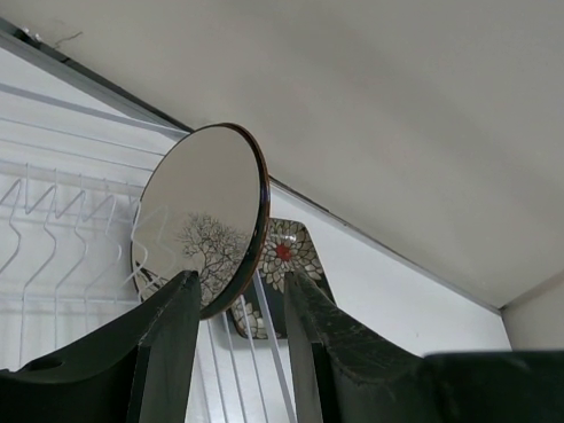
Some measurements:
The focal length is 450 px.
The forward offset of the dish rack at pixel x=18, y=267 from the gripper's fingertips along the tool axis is 17.7 cm.
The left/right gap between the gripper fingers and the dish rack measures 23.9 cm to the left.
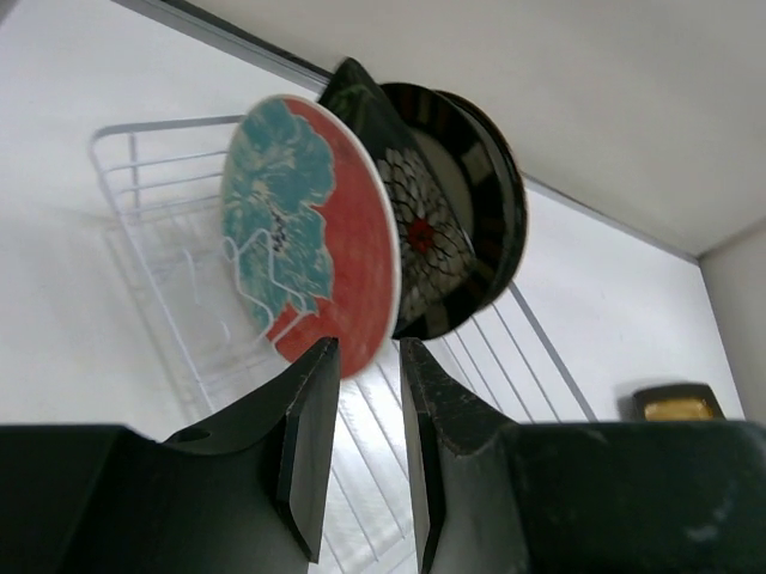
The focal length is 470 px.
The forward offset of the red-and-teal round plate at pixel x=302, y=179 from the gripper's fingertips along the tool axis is 19.9 cm.
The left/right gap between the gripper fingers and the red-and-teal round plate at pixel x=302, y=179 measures 5.5 cm to the left.
